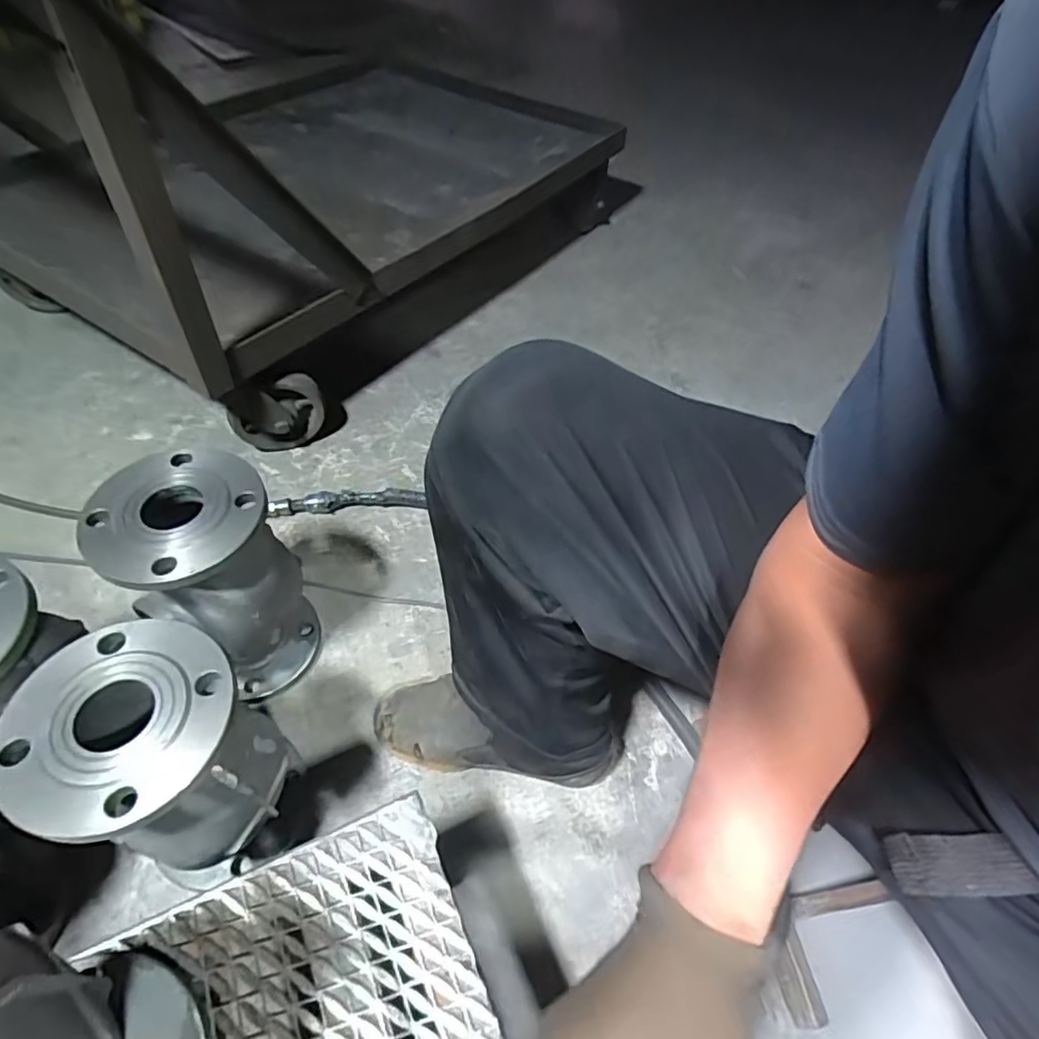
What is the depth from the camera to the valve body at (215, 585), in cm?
63.7
